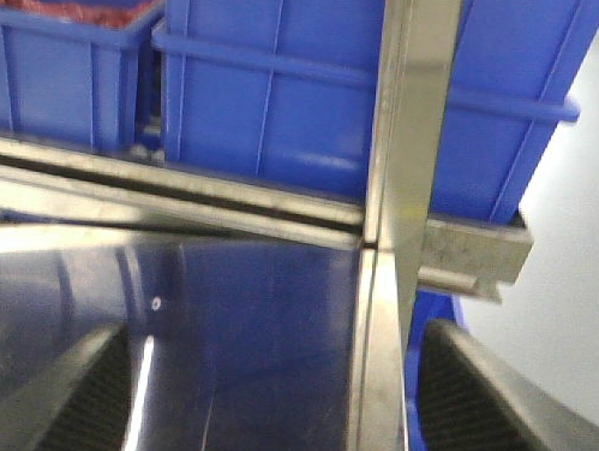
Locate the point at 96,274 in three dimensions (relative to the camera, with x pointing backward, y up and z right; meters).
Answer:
(-0.618, -0.052, -0.213)

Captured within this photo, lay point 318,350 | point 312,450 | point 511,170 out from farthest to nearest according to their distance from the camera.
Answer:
point 511,170
point 318,350
point 312,450

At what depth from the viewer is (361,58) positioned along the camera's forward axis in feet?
2.160

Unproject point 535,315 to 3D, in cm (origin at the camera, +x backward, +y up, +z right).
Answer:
(-190.4, -28.2, 73.9)

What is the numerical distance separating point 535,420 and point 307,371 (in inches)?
17.74

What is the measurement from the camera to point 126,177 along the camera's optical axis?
71.6cm

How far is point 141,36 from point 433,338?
25.17 inches

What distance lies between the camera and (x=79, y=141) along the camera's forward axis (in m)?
0.723

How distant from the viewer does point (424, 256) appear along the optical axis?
737mm

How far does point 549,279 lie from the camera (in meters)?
2.060

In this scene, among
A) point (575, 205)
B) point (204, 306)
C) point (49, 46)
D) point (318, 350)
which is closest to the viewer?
point (318, 350)

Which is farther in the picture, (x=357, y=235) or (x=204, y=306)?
(x=357, y=235)

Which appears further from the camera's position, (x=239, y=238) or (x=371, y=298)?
(x=239, y=238)

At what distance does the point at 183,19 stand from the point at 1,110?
0.835ft

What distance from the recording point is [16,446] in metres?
0.073

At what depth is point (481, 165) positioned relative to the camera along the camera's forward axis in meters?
0.714

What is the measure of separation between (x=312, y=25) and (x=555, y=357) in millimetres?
1450

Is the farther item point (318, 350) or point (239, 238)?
point (239, 238)

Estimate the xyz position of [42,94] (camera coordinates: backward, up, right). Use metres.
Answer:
(-0.692, 0.155, -0.304)

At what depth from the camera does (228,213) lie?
704 mm

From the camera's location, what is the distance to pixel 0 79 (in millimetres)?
687

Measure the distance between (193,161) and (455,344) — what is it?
66.9 cm

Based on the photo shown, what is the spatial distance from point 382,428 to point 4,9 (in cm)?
57.4
